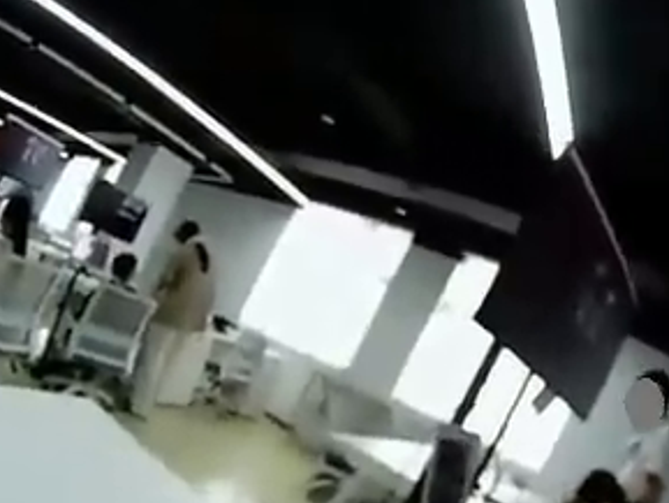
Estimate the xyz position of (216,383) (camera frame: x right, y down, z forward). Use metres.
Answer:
(-1.148, 1.211, 4.501)

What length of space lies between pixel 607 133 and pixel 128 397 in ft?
12.39

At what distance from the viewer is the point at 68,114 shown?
19.999ft

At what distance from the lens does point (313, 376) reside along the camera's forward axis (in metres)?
4.83

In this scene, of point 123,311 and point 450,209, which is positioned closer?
point 123,311

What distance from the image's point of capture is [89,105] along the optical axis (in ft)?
19.22

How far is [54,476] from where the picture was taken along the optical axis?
2.140 ft

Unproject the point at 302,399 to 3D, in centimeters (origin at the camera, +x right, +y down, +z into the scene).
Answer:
(-33.7, 147.9, 477.9)

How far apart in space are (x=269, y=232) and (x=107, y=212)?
286.5 centimetres

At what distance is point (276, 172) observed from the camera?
17.320 feet

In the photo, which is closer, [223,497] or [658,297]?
[223,497]

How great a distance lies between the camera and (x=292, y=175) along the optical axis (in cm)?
540.8

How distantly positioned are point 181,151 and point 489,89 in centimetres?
456.0

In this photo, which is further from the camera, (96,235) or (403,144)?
(403,144)

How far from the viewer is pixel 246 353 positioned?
4.65 metres

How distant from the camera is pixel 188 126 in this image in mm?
5701

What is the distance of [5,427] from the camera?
2.373ft

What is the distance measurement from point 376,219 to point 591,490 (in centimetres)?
428.3

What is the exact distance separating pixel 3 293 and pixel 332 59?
2.52m

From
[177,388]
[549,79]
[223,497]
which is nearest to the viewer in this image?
[549,79]

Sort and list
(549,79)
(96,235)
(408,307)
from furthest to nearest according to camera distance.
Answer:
(408,307) > (96,235) > (549,79)

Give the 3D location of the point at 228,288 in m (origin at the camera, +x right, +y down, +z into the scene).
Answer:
(-1.307, 0.412, 5.982)

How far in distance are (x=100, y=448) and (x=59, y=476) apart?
19.4 centimetres
